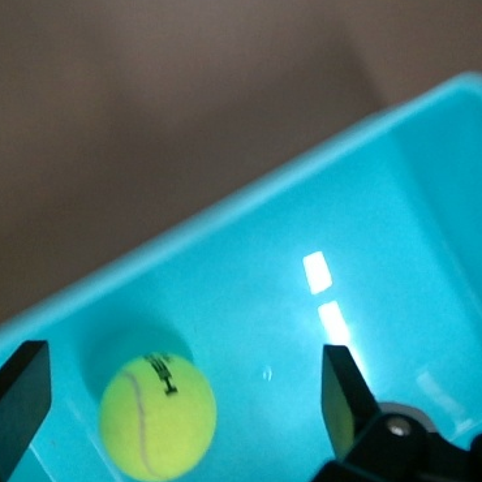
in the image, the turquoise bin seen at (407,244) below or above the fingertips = above
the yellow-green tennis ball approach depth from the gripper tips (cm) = 7.7
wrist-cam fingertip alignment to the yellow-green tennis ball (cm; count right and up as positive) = [-2.1, -6.9]
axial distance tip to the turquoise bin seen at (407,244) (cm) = 14.9
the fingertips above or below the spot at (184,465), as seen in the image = above
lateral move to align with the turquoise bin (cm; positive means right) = +12.7
